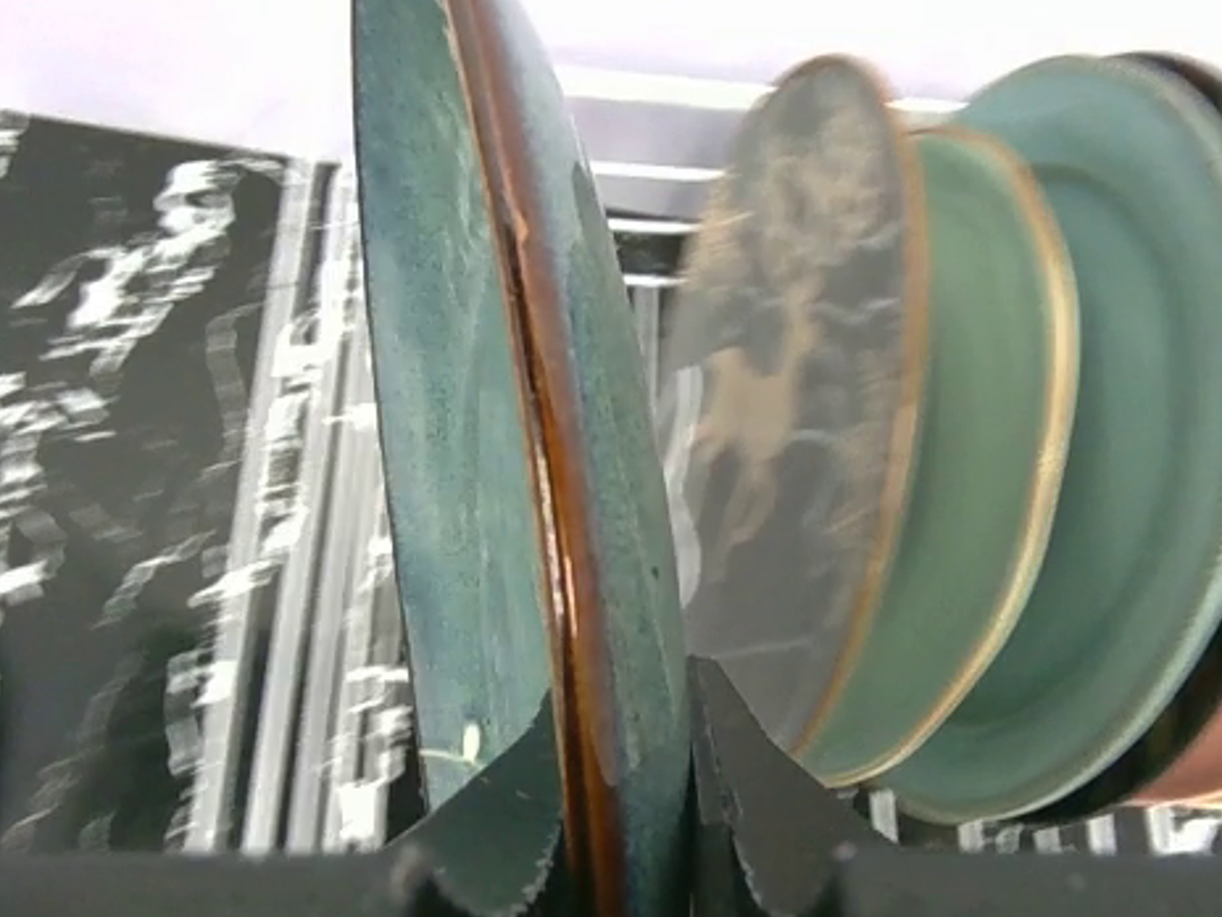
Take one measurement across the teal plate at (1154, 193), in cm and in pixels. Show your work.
Real size ≈ 18.0 cm
Edges: (1063, 794), (1139, 65)
Apparent size = √((1139 - 1063)² + (794 - 65)²) = 733 px
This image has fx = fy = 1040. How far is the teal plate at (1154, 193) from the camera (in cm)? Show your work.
Depth = focal length · real size / apparent size = 1040 · 18.0 / 733 = 25.5 cm
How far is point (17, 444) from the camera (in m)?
0.401
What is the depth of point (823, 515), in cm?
24.5
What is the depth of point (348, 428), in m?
0.419
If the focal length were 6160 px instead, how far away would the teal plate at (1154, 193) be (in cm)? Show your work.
Depth = focal length · real size / apparent size = 6160 · 18.0 / 733 = 151.3 cm
